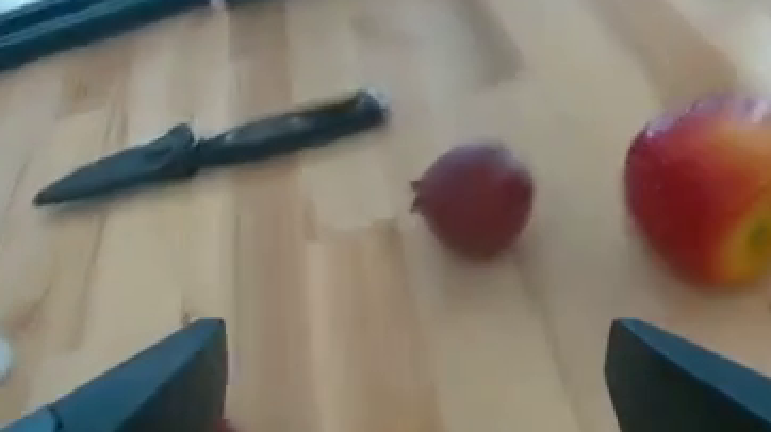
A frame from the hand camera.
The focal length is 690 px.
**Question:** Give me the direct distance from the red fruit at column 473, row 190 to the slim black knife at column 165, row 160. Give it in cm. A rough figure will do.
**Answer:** Approx. 19 centimetres.

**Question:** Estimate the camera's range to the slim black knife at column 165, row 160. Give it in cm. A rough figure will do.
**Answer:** Approx. 38 centimetres.

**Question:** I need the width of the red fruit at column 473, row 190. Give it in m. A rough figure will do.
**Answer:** Approx. 0.04 metres.

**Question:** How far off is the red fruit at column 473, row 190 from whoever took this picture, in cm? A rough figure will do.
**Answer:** Approx. 27 centimetres.

